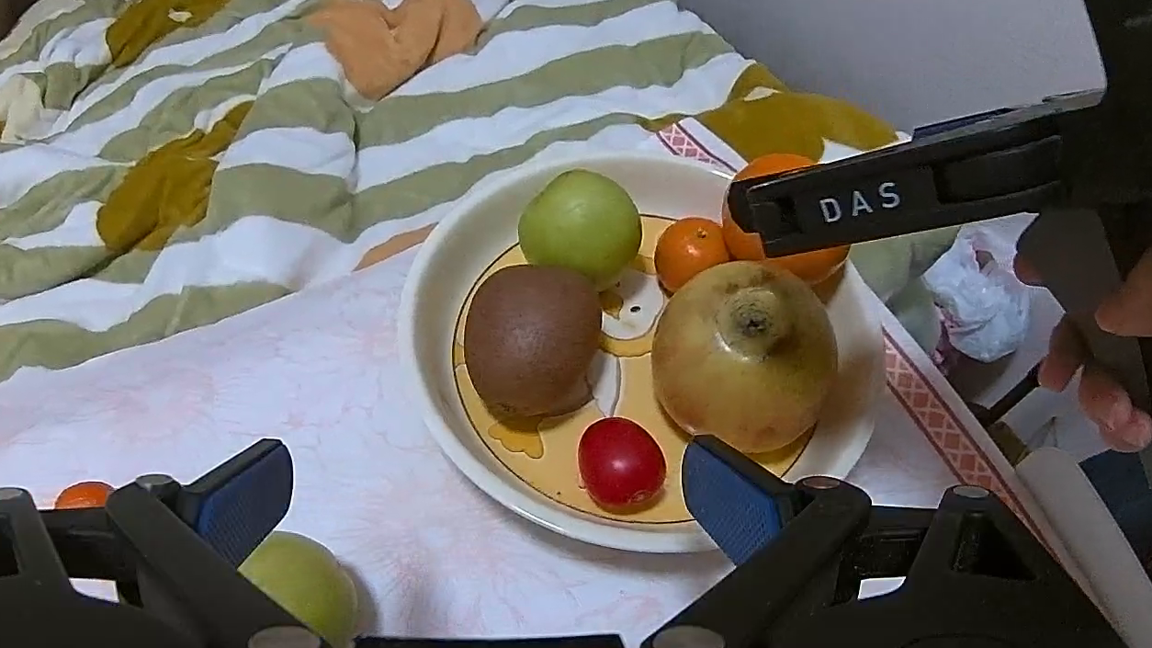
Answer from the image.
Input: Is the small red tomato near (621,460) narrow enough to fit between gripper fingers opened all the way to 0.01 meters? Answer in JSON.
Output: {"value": false}
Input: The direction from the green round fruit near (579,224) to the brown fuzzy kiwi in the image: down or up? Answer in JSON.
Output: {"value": "down"}
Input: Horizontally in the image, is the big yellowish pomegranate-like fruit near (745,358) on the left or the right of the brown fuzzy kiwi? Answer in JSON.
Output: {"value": "right"}
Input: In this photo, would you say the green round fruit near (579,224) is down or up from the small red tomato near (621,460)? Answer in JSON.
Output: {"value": "up"}
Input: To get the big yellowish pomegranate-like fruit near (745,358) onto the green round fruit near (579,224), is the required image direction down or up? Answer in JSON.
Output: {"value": "up"}
